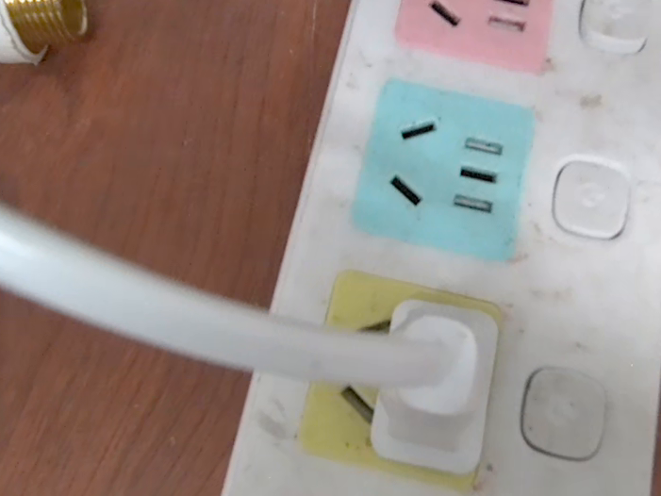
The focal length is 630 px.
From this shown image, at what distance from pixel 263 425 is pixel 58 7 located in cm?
11.0

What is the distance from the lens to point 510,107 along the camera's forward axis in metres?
0.130

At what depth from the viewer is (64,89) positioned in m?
0.177

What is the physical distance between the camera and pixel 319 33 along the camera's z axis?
0.179m

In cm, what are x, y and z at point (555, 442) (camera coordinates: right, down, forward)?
(4.1, 3.3, 10.9)

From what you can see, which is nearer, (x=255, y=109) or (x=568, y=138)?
(x=568, y=138)

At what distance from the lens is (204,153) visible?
170mm

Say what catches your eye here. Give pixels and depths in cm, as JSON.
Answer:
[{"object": "power strip", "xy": [645, 324], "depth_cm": 11.5}]

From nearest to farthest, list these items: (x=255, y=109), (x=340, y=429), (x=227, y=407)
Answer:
(x=340, y=429) < (x=227, y=407) < (x=255, y=109)

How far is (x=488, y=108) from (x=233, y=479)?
0.274 feet

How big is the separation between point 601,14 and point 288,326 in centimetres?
10.7

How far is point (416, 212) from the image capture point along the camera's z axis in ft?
0.409

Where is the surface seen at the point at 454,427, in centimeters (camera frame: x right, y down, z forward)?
(2.2, 2.9, 10.6)

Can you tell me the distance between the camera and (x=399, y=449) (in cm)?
10.8

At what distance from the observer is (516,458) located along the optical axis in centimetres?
10.9

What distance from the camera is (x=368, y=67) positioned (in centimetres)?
13.4

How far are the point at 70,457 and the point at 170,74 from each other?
93 mm

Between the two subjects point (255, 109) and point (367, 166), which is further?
point (255, 109)
